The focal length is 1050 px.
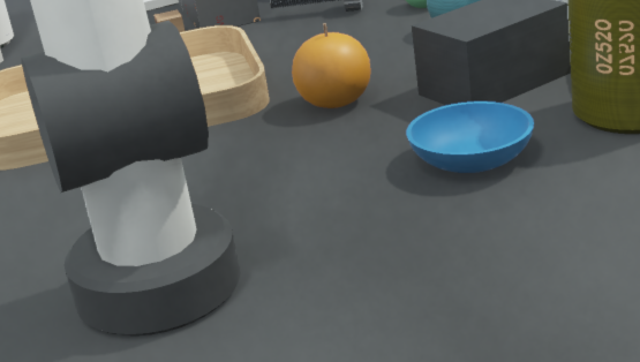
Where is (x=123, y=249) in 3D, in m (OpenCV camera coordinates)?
(-0.108, 0.038, 0.574)

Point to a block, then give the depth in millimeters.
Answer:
(491,48), 773 millimeters

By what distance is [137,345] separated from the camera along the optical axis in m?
0.571

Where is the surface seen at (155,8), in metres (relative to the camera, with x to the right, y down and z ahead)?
(-0.183, -0.192, 1.157)

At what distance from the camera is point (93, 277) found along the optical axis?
57.3cm

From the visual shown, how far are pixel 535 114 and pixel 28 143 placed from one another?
38.6 cm

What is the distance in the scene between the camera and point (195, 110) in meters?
0.544

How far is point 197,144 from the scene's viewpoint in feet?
1.843

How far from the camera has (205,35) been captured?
97.9cm

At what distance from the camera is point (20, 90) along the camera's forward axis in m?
0.960

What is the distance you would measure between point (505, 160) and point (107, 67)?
277 mm

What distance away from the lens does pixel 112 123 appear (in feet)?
1.740

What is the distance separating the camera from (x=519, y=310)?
55.1 cm
